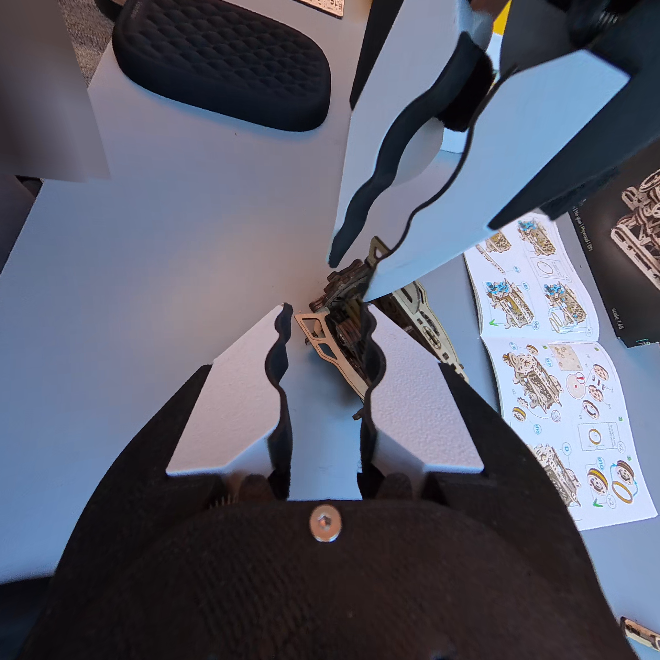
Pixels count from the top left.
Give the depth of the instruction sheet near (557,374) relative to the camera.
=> Approximately 9.7 in.
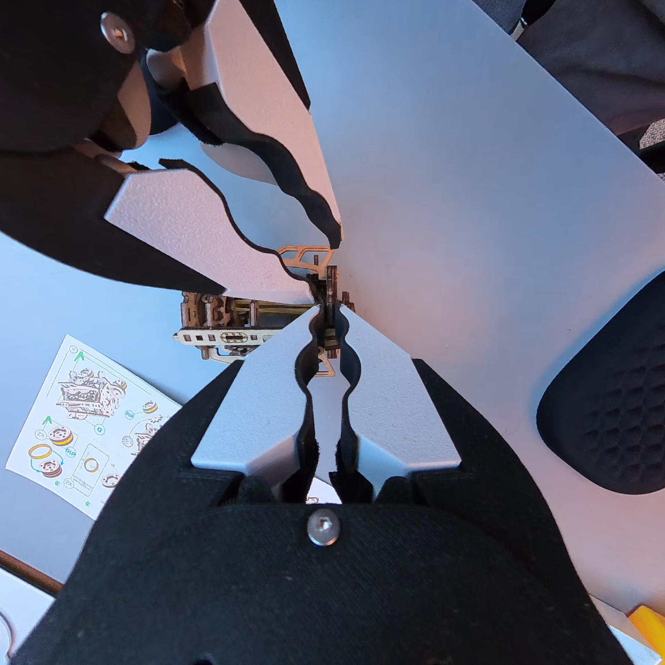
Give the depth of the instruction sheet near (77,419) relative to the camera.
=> Approximately 9.3 in.
